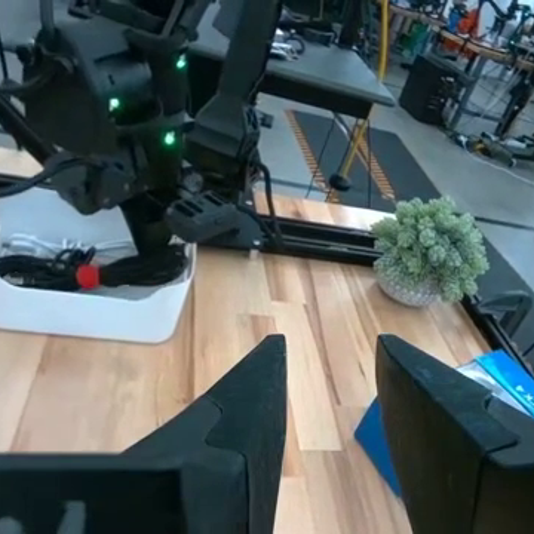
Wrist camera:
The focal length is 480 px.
From the hand's current position, the shallow white plastic bin at column 132, row 315 is to the left.
Looking down the gripper's axis, the fingertips are behind the shallow white plastic bin at column 132, row 315 by 32 cm.
